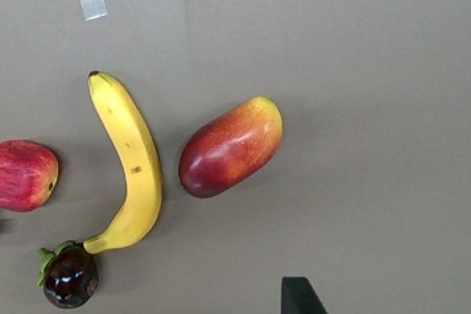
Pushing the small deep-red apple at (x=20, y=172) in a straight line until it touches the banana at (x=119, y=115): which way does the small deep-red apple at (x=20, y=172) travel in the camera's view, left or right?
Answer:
Right
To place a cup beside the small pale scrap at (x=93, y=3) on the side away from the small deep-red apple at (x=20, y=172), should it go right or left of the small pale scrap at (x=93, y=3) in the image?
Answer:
Right
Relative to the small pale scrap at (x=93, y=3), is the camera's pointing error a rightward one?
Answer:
Yes
